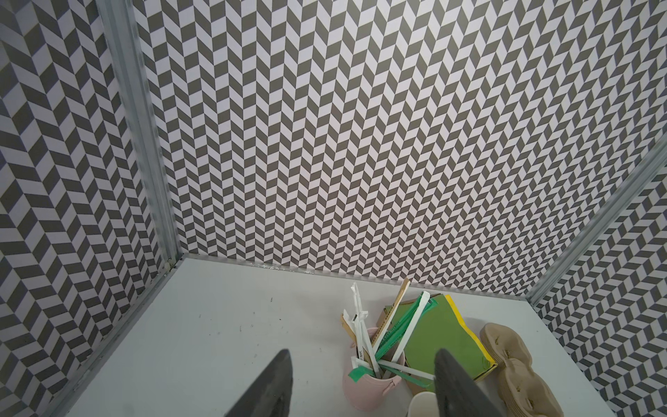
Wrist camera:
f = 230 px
**In this wrist-cam shot, is the pink cup located at (367,391) on the left or the right side of the fingers?**
Right, as far as I can tell.

**In the eye-in-hand camera, how far vertically is the pink cup located at (367,391) from the gripper's approach line? Round it.**
Just 13 in down.

**Estimate depth: the pink cup located at (367,391). Round it.**
About 16 in from the camera.

